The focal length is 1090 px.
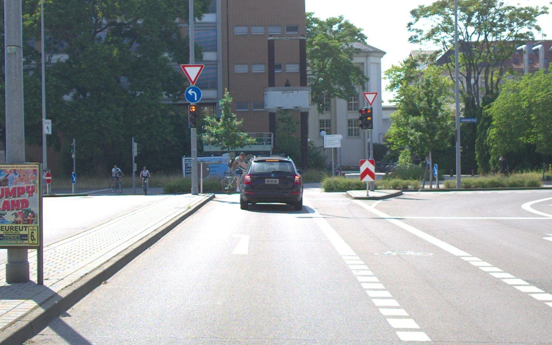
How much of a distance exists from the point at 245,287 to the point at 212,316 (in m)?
2.31

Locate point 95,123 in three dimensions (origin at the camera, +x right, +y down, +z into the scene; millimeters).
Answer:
(-12491, -3398, 75414)

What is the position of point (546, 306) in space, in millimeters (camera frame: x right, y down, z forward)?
(2814, 1381, 11399)

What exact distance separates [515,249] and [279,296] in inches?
291

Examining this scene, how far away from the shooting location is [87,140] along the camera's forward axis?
250 feet

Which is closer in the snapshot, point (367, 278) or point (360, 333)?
point (360, 333)

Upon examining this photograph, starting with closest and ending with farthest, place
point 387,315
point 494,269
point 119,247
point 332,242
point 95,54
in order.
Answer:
point 387,315 < point 494,269 < point 119,247 < point 332,242 < point 95,54

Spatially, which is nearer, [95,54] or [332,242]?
[332,242]

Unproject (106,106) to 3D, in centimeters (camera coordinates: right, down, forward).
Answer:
(-1196, -460, 7656)

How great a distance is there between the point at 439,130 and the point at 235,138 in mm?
12261

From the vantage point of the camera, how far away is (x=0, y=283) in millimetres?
11555

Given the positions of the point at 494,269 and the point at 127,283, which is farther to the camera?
the point at 494,269

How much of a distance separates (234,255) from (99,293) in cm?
500

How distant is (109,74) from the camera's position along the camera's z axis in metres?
75.3

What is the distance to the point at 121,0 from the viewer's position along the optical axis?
7614cm

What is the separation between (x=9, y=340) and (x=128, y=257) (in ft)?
21.1

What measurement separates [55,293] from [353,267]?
537 cm

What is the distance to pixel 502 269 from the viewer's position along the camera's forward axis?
14762 millimetres

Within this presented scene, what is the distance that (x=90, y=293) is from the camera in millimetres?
11412

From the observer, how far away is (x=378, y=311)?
10.8 m

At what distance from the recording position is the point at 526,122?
68.5m

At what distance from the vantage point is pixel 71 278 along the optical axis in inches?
472

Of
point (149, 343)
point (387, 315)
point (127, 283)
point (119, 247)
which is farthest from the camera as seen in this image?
point (119, 247)
